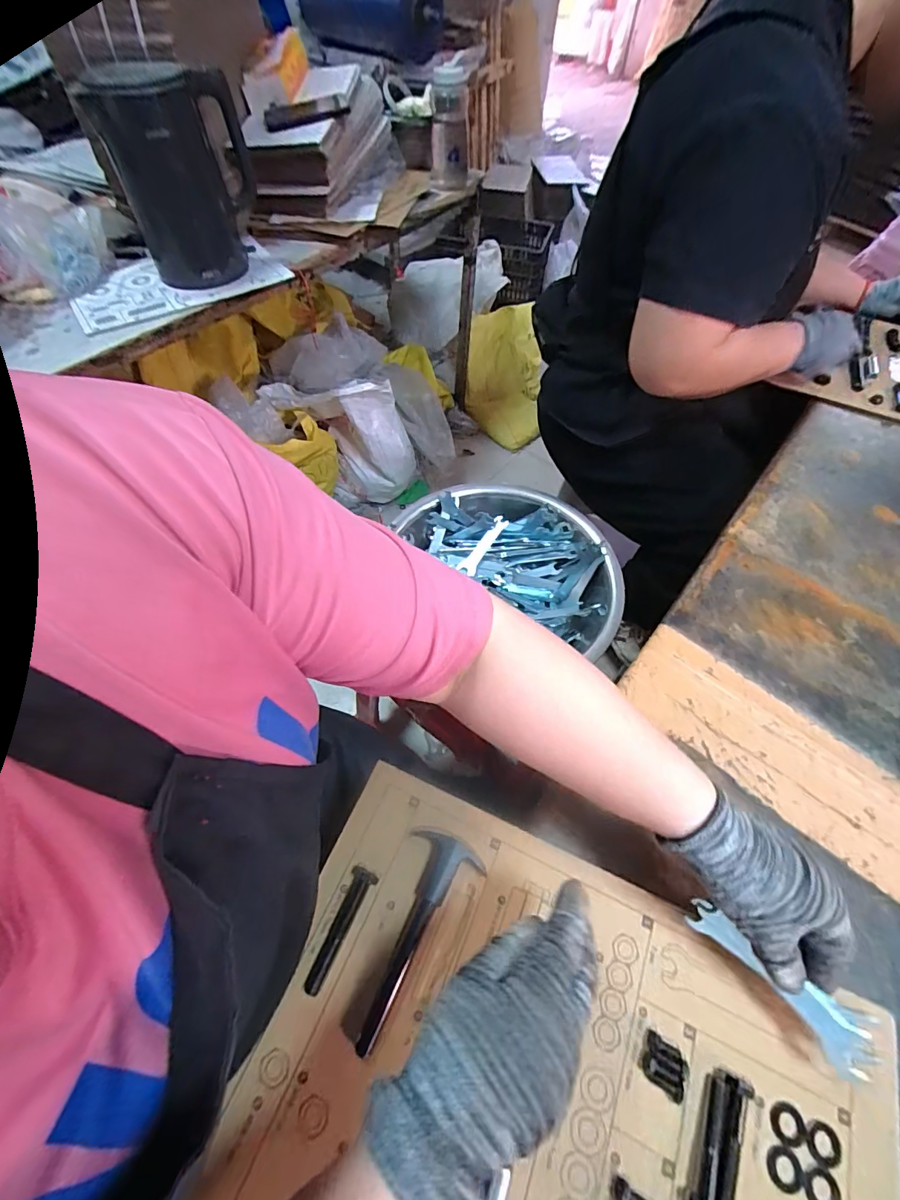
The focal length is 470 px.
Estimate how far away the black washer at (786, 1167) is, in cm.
27.0
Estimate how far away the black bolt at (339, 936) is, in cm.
31.7
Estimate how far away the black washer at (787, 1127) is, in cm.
28.0
